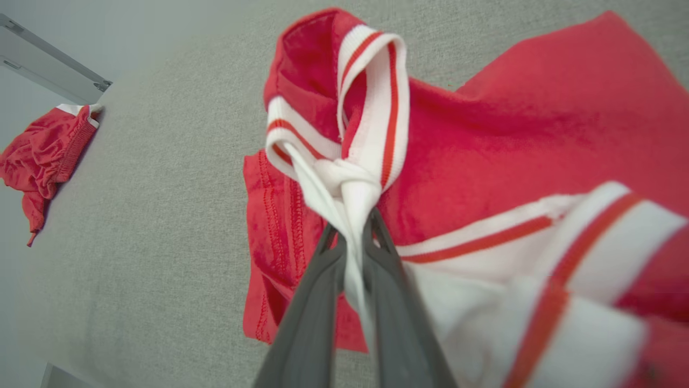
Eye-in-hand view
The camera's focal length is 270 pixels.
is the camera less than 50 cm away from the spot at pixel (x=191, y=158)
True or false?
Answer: True
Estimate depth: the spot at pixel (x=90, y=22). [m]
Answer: 0.741
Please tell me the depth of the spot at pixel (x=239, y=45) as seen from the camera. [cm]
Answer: 30.2
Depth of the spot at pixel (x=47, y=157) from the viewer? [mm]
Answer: 371
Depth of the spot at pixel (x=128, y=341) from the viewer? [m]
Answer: 0.226
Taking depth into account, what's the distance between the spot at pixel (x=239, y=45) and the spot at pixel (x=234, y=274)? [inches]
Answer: 10.1
